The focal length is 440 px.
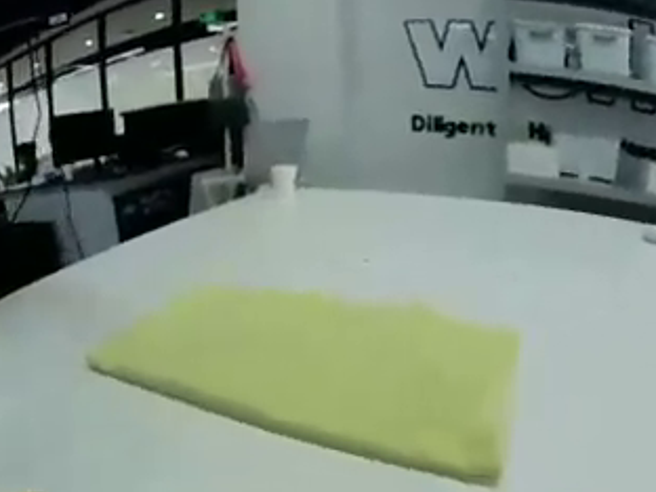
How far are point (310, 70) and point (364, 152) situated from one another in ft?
2.110

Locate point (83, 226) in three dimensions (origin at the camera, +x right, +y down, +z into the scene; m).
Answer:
(-1.349, -0.146, 2.209)

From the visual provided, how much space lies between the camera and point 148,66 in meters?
3.808

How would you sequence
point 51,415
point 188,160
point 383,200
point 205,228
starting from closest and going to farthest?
point 51,415, point 205,228, point 383,200, point 188,160

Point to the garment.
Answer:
[329, 375]

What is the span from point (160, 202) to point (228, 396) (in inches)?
90.00

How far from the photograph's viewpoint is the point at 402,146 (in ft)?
9.152

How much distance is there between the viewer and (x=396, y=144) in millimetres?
2802

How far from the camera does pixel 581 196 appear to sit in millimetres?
2348

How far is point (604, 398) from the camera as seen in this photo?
305 millimetres

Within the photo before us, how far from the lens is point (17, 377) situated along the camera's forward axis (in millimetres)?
344

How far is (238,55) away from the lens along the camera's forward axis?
2657 mm

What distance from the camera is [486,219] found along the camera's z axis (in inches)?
35.74

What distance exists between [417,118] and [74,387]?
267.7 centimetres

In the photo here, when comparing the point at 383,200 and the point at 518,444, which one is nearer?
the point at 518,444

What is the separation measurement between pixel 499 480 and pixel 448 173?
265.0 cm

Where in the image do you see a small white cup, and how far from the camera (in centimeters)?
(280, 177), 113.9 centimeters

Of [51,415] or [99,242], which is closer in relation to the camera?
[51,415]

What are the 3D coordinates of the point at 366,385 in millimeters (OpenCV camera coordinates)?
(32, 110, 338)
